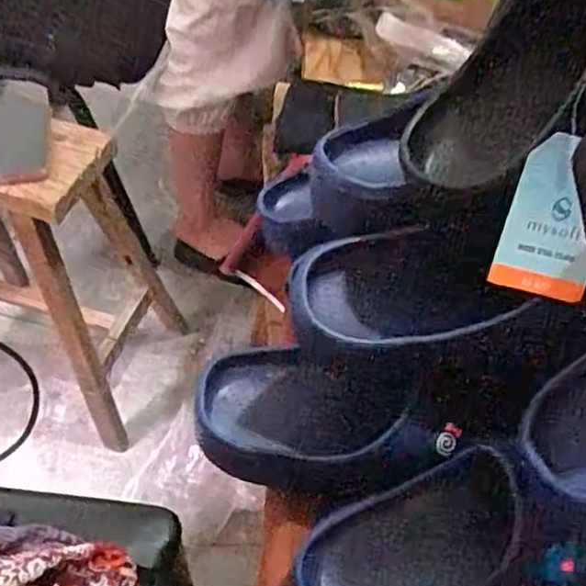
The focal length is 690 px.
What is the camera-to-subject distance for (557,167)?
35.9 cm

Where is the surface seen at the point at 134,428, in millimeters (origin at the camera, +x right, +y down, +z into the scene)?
(-299, 261, 1291)

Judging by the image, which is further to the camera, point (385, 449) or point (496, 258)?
point (385, 449)

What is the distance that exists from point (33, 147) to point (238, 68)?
0.357 metres

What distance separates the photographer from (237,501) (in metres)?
1.069

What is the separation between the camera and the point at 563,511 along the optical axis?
1.148ft

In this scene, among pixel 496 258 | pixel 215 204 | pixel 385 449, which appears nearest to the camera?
pixel 496 258

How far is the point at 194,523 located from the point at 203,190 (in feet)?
2.652

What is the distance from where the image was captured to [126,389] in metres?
1.328

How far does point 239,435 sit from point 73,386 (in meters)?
0.899

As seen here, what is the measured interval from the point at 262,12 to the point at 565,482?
2.841 feet

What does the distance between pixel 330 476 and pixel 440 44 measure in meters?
0.534

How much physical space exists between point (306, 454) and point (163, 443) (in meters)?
0.834

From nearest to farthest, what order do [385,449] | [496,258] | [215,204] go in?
[496,258]
[385,449]
[215,204]

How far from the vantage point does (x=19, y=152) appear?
0.989 meters

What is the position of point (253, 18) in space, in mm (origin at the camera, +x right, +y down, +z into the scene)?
(-57, -391, 1063)

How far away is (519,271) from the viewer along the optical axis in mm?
371

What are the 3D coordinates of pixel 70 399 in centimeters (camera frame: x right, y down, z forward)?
(-41.2, 20.2, 127.2)

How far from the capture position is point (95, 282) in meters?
1.813

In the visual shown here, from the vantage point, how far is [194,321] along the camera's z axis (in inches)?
57.73

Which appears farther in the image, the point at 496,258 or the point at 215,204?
the point at 215,204

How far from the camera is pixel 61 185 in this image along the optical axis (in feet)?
3.087
